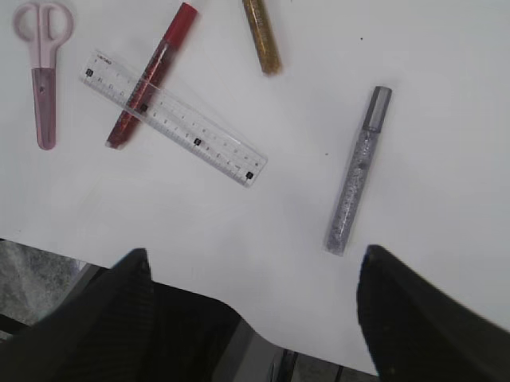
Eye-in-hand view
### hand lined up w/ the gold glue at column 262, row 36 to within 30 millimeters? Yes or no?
No

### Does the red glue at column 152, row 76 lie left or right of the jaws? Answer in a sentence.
Relative to my fingers, the red glue at column 152, row 76 is on my left.

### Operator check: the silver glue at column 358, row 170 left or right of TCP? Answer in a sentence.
In this image, the silver glue at column 358, row 170 sits on the gripper's right.

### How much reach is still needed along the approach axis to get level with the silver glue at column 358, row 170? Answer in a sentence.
Along the gripper's pointing direction, the silver glue at column 358, row 170 lies ahead of the fingertips by 16.2 centimeters.

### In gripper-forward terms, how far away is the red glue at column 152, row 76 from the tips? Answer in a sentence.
In the gripper's forward direction, the gap from the tips to the red glue at column 152, row 76 measures 21.7 centimeters.

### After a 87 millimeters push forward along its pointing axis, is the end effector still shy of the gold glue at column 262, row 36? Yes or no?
Yes

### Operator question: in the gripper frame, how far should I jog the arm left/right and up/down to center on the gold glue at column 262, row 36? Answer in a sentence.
In the tool frame, pointing the fingers straight at the gold glue at column 262, row 36 calls for a shift of 1.1 centimeters right and 4.7 centimeters up.

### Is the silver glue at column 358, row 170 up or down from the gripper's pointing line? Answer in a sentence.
For pointing at the silver glue at column 358, row 170, the required vertical shift in the tool frame is down.

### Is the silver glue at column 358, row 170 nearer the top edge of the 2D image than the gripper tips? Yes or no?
Yes.

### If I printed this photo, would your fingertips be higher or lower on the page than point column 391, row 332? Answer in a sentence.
In the photo, the fingertips appear higher than point column 391, row 332.

